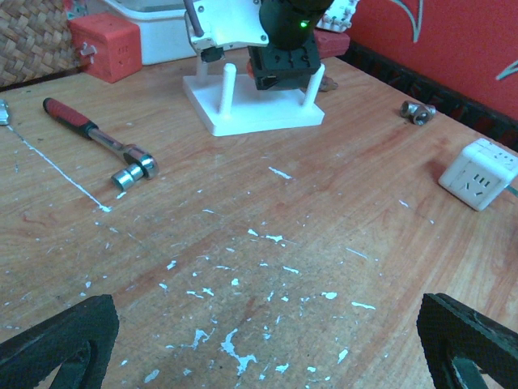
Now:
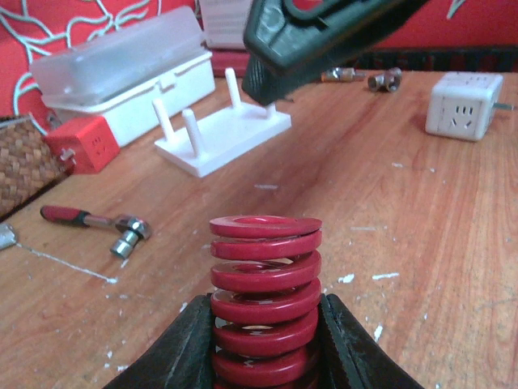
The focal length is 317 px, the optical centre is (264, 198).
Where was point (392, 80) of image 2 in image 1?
[423, 115]
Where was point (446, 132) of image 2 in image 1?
[455, 191]
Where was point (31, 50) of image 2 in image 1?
out of view
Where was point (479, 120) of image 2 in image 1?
[490, 195]
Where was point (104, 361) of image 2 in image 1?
[81, 289]
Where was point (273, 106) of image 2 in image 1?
[312, 96]
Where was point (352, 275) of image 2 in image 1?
[335, 293]
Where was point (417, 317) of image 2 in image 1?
[379, 353]
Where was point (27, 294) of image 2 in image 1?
[10, 187]
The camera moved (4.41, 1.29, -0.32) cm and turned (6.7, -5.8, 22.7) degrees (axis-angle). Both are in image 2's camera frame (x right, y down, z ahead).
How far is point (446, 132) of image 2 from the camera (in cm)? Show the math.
Same point in image 1: (455, 191)
Lens distortion: small
Corrected for the turn = (455, 191) rotated by (-6.7, 5.8, -22.7) degrees = (487, 144)
Shift in x = 487 - 446 = 41 px
Pixels from centre = 487 - 264 = 223 px
Depth = (focal length · move right - pixels from centre · move ahead) / shift = (317 · 4.41 - 223 · (-0.32)) / 41 = (1397.97 - (-71.36)) / 41 = 1469.33 / 41 = 35.8 cm
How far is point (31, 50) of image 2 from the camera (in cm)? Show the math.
Same point in image 1: out of view, so can't triangulate
Depth ≈ 51.3 cm
